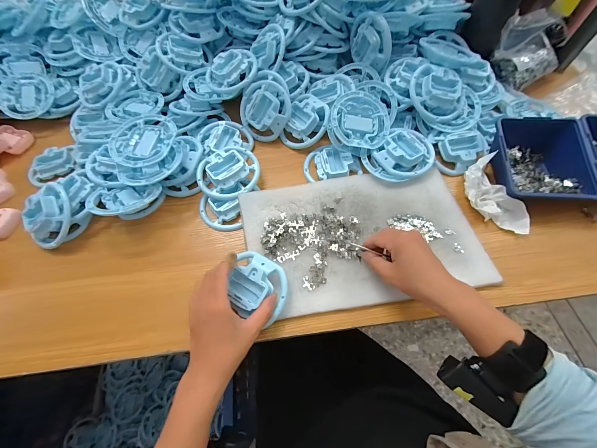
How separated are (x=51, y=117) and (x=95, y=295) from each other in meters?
0.424

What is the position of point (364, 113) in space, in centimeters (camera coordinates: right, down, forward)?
(11.5, -19.2, 45.9)

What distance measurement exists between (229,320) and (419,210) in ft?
1.052

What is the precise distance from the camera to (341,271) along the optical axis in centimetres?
37.3

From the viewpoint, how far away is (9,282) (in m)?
0.400

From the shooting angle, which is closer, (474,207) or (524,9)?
(474,207)

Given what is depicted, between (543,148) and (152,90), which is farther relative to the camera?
(152,90)

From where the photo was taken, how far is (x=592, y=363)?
2.944 ft

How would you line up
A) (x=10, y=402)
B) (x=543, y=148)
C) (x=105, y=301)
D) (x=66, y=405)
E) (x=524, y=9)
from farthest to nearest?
(x=66, y=405), (x=10, y=402), (x=524, y=9), (x=543, y=148), (x=105, y=301)

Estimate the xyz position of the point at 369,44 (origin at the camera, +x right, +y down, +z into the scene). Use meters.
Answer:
(0.127, -0.323, 0.472)

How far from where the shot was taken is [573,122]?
1.320ft

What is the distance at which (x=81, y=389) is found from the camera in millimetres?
905

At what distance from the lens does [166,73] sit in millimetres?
507

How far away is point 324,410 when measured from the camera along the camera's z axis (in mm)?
423

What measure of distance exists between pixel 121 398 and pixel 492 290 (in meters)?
1.032

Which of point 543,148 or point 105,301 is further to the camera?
point 543,148

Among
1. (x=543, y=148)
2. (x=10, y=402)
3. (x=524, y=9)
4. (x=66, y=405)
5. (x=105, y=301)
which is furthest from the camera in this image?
(x=66, y=405)

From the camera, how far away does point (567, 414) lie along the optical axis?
22.6 centimetres

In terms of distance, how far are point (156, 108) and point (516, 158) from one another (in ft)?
2.113

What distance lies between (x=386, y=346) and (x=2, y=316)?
1002 mm

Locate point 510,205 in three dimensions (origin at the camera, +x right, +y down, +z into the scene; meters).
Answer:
(0.317, -0.028, 0.394)

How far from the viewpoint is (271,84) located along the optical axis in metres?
0.472

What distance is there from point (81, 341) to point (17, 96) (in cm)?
53.0
